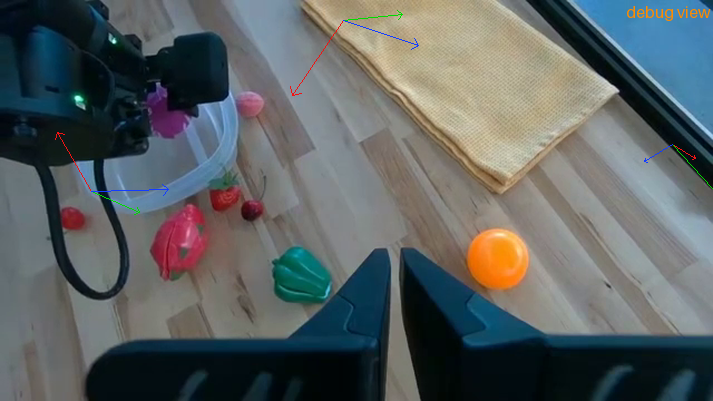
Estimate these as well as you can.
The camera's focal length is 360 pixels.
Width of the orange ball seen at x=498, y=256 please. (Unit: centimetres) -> approximately 5.6 centimeters
